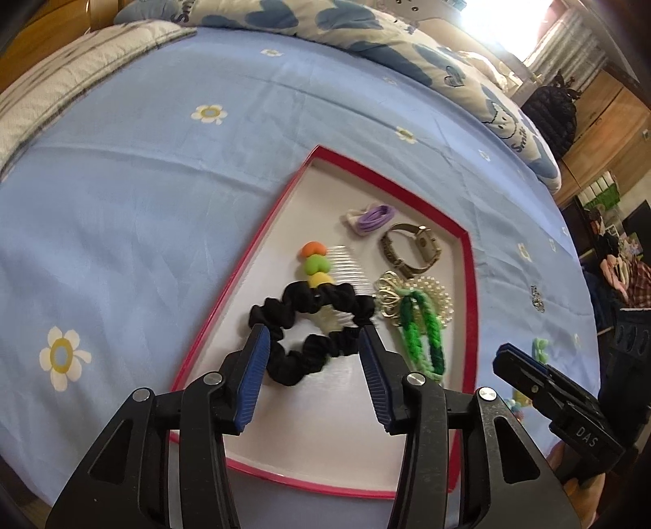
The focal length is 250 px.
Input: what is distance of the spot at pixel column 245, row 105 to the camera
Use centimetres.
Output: About 27.9 cm.
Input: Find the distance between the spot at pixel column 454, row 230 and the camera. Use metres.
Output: 0.274 m.
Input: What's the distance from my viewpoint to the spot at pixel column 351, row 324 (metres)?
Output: The camera is 0.169 m from the spot at pixel column 351, row 324.
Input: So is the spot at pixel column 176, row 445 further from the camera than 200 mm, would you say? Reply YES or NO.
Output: NO
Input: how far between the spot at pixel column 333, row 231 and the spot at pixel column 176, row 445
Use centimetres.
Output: ~21.3 cm
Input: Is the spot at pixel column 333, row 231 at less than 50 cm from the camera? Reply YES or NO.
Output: YES
